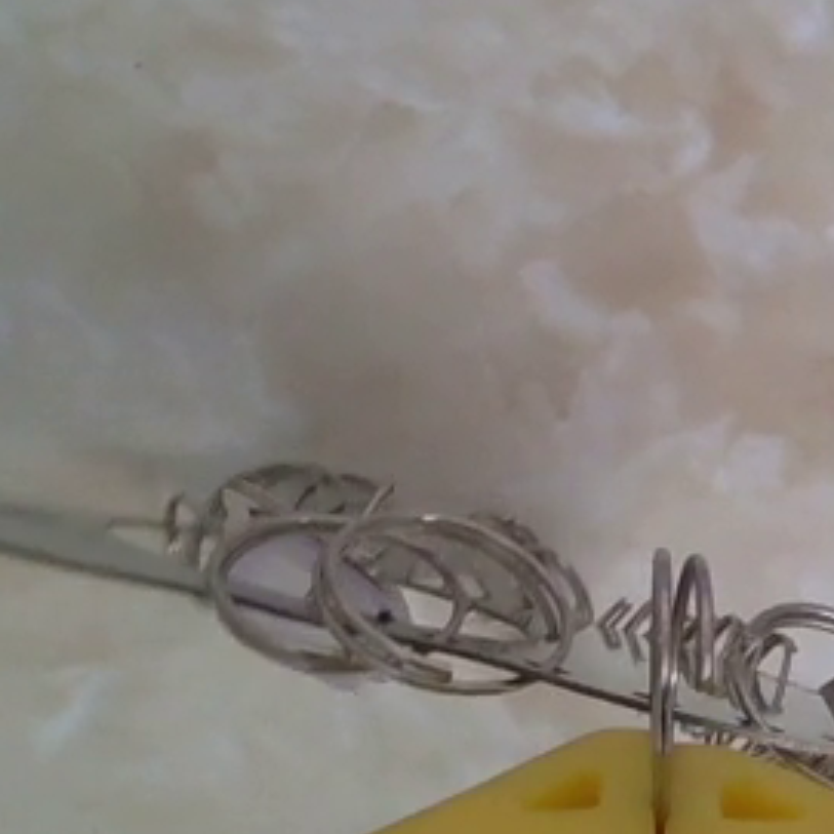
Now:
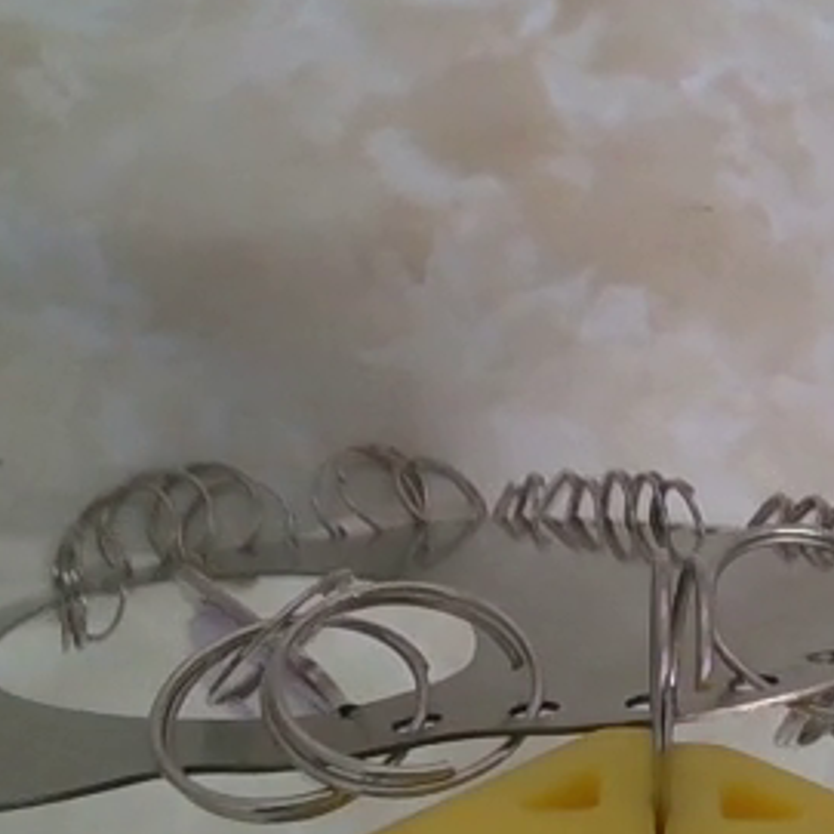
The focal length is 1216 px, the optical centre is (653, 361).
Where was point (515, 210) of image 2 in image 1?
[660, 351]
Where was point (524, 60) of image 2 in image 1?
[678, 197]
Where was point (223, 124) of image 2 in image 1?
[385, 244]
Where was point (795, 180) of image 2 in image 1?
out of view
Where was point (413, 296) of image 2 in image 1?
[557, 433]
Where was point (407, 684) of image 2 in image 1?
out of view
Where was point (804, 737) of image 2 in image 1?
out of view
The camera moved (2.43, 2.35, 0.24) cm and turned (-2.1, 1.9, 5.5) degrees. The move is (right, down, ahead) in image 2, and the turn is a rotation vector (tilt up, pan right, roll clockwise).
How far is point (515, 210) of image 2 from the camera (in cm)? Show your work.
In image 1: (660, 351)
Lens distortion: small
Without the rotation = (660, 351) rotated by (2.1, -1.9, -5.5) degrees = (617, 308)
Parallax in x = 617 − 515 = 102 px
Pixels from centre = 617 − 653 = -36 px
Depth = (focal length × move right − pixels from centre × move ahead) ÷ parallax = (1216 × 2.43 − (-36) × 0.24) ÷ 102 = (2954.88 − (-8.64)) ÷ 102 = 2963.52 ÷ 102 = 29.1 cm
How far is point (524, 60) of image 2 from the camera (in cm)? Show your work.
In image 1: (678, 197)
Lens distortion: small
Without the rotation = (678, 197) rotated by (2.1, -1.9, -5.5) degrees = (620, 152)
Parallax in x = 620 − 524 = 96 px
Pixels from centre = 620 − 653 = -33 px
Depth = (focal length × move right − pixels from centre × move ahead) ÷ parallax = (1216 × 2.43 − (-33) × 0.24) ÷ 96 = (2954.88 − (-7.92)) ÷ 96 = 2962.8 ÷ 96 = 30.9 cm
